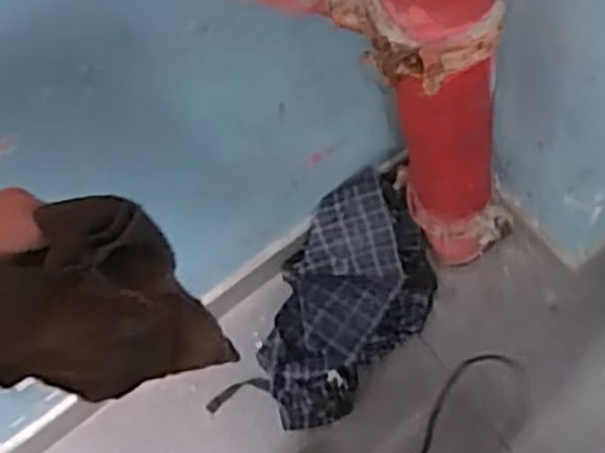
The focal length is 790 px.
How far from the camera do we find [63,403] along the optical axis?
1.26 metres

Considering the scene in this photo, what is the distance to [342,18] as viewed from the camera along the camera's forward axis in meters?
0.71

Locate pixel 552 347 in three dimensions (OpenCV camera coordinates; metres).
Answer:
(0.394, 0.193, 1.213)

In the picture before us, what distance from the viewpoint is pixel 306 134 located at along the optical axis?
3.434ft

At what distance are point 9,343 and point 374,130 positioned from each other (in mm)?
822

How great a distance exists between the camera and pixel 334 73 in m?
0.98

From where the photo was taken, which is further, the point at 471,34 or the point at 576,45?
the point at 576,45

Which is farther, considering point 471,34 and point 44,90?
point 44,90

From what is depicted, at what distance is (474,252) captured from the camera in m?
1.27

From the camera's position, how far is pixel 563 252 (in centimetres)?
116.7

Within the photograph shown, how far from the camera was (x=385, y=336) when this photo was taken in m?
1.20

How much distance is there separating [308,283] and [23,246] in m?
0.85

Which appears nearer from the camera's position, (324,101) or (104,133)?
(104,133)

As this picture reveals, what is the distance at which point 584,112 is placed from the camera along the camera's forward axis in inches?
31.26

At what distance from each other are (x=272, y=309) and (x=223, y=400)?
155mm

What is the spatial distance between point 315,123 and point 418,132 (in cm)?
25.5

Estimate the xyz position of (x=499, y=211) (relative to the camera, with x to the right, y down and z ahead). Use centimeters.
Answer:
(28.1, -2.0, 109.7)

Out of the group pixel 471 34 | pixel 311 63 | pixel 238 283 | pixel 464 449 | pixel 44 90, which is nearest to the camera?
pixel 471 34

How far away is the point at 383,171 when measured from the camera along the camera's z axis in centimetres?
125.3

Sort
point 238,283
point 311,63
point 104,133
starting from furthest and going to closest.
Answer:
point 238,283
point 311,63
point 104,133

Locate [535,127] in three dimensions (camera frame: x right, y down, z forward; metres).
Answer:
(0.288, -0.121, 0.936)

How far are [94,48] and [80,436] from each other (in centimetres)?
74.2

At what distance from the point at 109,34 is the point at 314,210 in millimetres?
567
